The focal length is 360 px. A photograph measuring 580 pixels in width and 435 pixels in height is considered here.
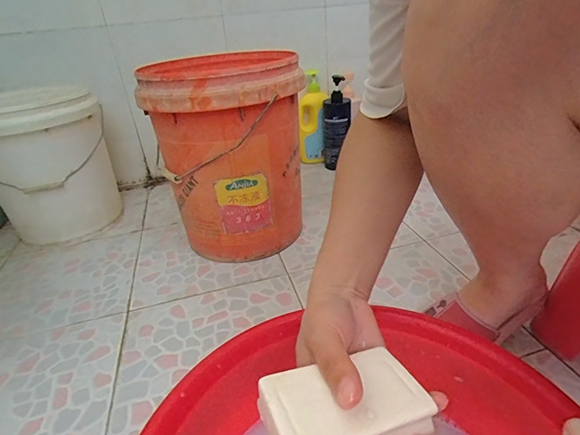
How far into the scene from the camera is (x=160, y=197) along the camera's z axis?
105.3cm

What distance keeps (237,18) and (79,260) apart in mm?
730

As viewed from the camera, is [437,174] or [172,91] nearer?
[437,174]

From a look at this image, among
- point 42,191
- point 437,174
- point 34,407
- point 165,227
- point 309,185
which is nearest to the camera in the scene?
point 437,174

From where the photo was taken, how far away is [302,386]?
22.9 centimetres

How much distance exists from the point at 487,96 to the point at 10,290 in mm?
846

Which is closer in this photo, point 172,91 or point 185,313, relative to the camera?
point 172,91

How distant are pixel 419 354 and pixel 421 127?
0.260m

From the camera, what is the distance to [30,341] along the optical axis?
0.585 meters

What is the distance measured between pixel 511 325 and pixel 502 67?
0.423m

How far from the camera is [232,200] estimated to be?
2.195 ft

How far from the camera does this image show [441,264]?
2.251 feet

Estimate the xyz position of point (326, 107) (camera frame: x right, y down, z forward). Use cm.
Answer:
(10.7, -31.9, 104.5)

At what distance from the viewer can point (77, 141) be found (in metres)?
0.761

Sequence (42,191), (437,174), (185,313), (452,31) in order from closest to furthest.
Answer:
(452,31)
(437,174)
(185,313)
(42,191)

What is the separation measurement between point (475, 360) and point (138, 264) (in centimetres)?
65.1

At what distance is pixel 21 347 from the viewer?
573 millimetres

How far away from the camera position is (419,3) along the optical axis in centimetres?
20.2

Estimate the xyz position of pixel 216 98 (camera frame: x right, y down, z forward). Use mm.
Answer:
(-113, -184, 557)

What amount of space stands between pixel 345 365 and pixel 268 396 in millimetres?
51

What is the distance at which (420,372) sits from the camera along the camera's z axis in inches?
15.93

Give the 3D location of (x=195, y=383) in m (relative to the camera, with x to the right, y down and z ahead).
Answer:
(-0.090, 0.159, 0.345)

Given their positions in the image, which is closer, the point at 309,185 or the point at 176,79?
the point at 176,79
